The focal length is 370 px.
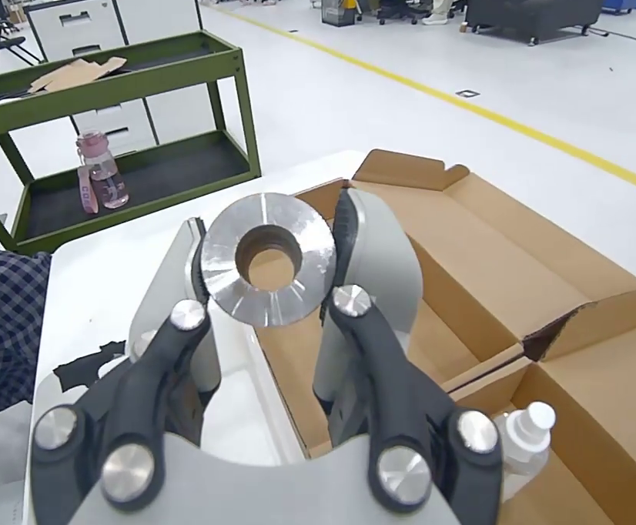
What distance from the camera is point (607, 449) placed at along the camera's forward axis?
0.295 meters

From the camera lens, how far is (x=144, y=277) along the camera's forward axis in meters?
0.532

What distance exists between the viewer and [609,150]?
188.1 centimetres

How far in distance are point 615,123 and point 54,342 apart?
2768 mm

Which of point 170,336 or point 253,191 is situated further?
point 253,191

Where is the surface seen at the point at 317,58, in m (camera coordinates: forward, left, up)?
(3.317, 0.016, 1.937)

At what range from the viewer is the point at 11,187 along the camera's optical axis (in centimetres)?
193.5

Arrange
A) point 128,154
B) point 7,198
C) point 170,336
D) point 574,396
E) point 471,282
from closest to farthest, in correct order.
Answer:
point 170,336
point 574,396
point 471,282
point 128,154
point 7,198

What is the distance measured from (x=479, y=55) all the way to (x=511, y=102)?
112.0 cm

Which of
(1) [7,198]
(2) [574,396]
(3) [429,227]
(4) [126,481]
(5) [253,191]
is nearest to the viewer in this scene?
(4) [126,481]

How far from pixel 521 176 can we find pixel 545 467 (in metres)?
1.674

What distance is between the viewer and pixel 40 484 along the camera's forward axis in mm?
60

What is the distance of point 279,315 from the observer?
0.107 m

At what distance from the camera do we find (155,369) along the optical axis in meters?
0.075

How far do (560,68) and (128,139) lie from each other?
3.207 m

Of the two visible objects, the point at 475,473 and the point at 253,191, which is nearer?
the point at 475,473

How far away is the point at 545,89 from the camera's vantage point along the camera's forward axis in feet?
8.150

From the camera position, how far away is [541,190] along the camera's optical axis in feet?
5.396

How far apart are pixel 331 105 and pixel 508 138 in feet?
3.705

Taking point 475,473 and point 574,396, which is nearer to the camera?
point 475,473

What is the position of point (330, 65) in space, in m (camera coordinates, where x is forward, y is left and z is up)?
(3.122, -0.101, 1.751)

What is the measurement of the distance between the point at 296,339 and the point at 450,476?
0.378 meters

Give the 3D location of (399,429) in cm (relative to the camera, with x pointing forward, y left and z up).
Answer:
(6.8, -1.4, -2.9)
